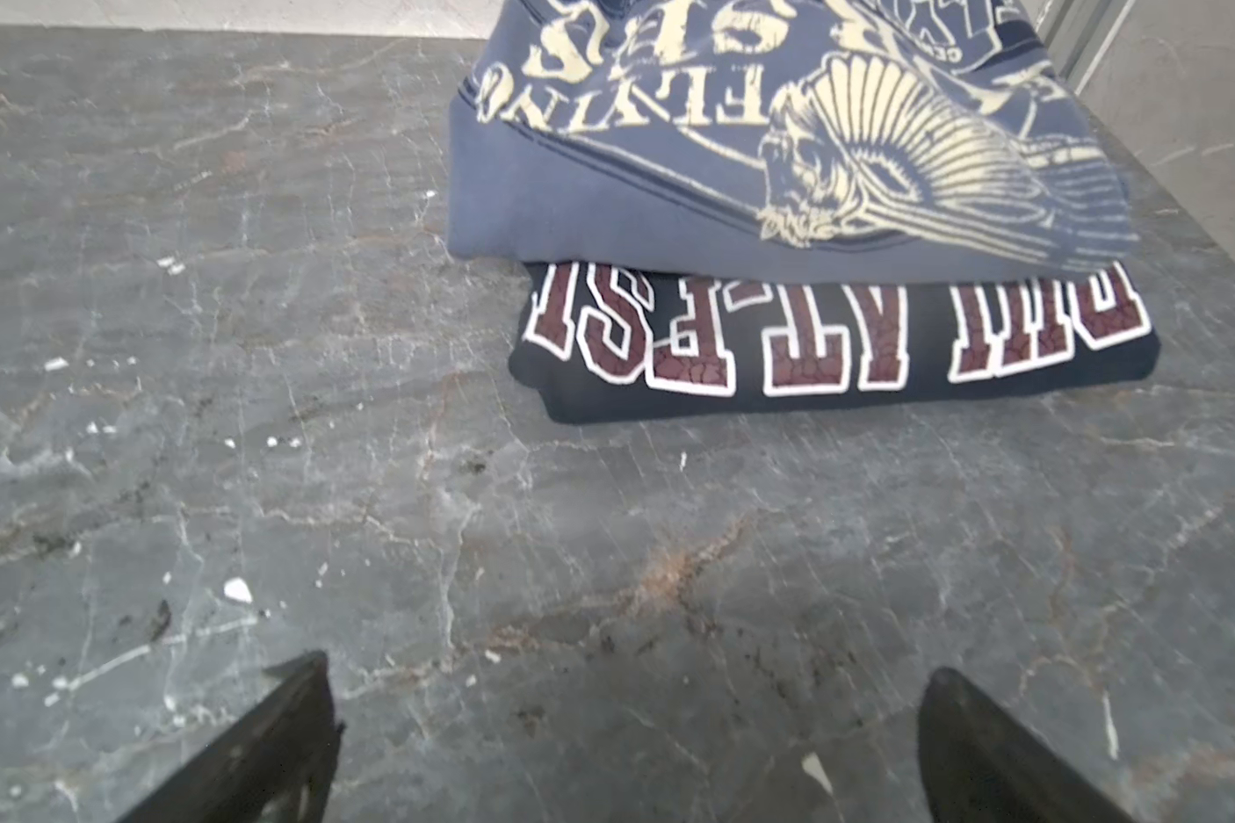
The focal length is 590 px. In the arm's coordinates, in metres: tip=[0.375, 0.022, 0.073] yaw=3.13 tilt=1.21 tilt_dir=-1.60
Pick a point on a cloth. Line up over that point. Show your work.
Cloth: at (764, 93)
Going straight down, the gripper lands at: (617, 773)
Error right in the picture: about 0.036 m
Error up in the picture: about 0.132 m
Picture right, in the arm's axes = (cos(yaw), sin(yaw)) = (cos(3.13), sin(3.13)) = (-1.000, 0.012)
Picture up, in the arm's axes = (-sin(yaw), cos(yaw)) = (-0.012, -1.000)
Move = error right * picture right + error up * picture up = 0.036 * (-1.000, 0.012) + 0.132 * (-0.012, -1.000) = (-0.038, -0.132) m
New position = tip + move = (0.375, 0.022) + (-0.038, -0.132) = (0.337, -0.110) m
Length of the move = sqrt((-0.038)^2 + (-0.132)^2) = 0.137 m
Already lined up (within 0.02 m)? 0.137 >= 0.02, so no
